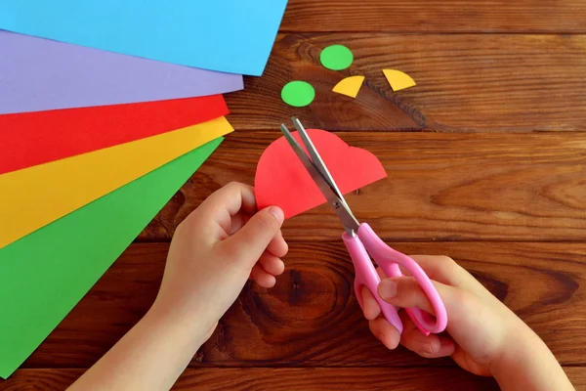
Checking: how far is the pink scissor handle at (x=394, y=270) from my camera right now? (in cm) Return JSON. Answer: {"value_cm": 53.0}
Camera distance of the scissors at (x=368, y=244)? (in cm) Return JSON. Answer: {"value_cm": 52.7}
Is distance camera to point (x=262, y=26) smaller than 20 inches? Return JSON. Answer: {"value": false}
